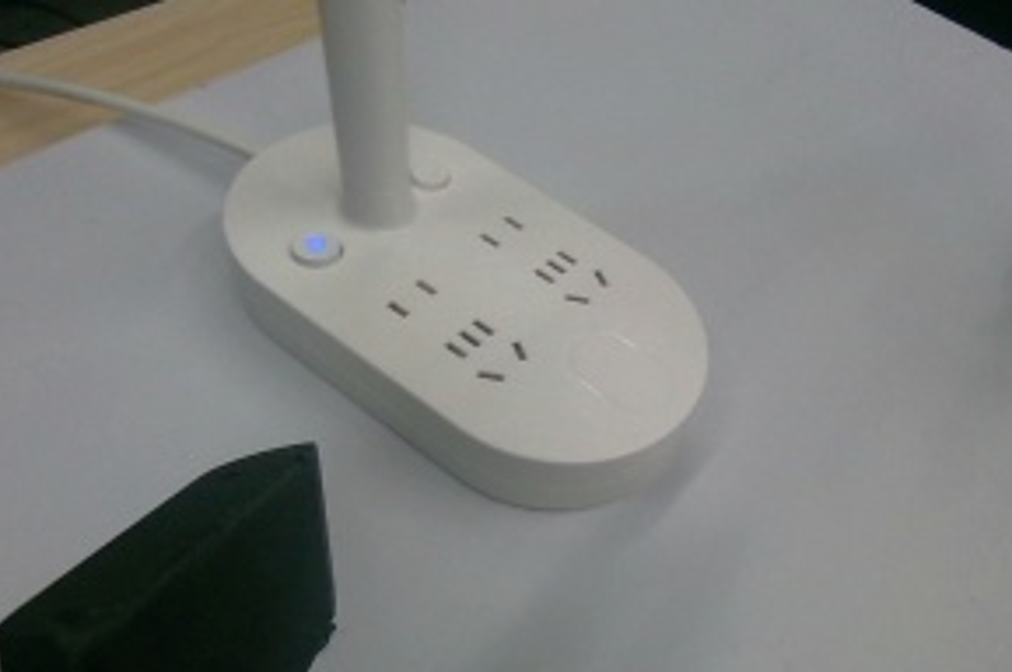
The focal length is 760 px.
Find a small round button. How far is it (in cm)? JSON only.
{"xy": [316, 250], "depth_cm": 24.4}
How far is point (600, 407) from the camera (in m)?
0.232
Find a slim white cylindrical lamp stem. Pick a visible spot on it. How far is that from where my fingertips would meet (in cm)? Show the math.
Where the fingertips would meet: at (684, 471), depth ~ 11.4 cm
Slim white cylindrical lamp stem: at (386, 169), depth ~ 23.9 cm
Ahead = object depth - fingertip depth = 23.9 - 11.4 = 12.5 cm
Right of the fingertips ~ -8.3 cm
Down from the fingertips ~ -8.6 cm
Total distance = sqrt(ahead**2 + right**2 + down**2) = sqrt(12.5**2 + (-8.3)**2 + (-8.6)**2) = 17.3 cm
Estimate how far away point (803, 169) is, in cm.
37.1
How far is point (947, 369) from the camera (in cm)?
31.2
